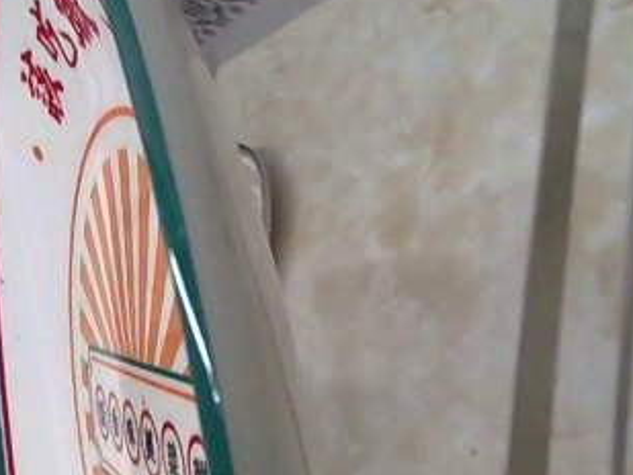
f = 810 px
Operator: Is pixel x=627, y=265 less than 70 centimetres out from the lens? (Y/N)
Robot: Y
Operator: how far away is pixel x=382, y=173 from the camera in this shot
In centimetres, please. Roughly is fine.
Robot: Roughly 51 centimetres from the viewpoint.
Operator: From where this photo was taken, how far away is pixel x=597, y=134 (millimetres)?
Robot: Close to 364 millimetres.
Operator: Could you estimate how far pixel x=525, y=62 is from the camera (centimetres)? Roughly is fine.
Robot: 42 centimetres or so.
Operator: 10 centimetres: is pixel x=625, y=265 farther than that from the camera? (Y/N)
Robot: Y
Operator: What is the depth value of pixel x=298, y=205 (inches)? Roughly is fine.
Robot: 23 inches from the camera.
